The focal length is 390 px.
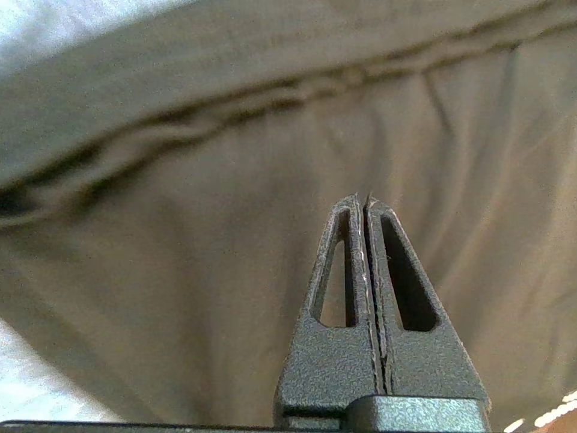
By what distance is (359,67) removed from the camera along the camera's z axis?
0.147m

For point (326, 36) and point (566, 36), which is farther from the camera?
point (566, 36)

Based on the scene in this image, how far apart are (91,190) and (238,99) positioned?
55 millimetres

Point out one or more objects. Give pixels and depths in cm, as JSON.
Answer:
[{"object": "fabric", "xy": [512, 168], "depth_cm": 17.1}]

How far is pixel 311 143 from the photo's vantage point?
0.145 metres

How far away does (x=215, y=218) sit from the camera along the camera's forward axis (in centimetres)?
13.8

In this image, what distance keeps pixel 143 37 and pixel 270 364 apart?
4.90 inches

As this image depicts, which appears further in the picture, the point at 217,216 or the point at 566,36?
the point at 566,36

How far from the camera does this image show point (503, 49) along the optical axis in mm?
168

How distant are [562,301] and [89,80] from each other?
0.774ft

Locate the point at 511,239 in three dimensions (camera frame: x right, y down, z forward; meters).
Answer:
(0.105, 0.011, 0.175)

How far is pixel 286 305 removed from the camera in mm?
153

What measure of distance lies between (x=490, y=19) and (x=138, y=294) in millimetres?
176

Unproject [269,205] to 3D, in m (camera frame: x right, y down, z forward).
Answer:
(-0.007, -0.004, 0.143)

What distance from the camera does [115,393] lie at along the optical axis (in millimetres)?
138

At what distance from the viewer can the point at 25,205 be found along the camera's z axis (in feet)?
0.399

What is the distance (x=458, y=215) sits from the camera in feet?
0.545

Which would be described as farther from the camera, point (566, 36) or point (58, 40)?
point (566, 36)
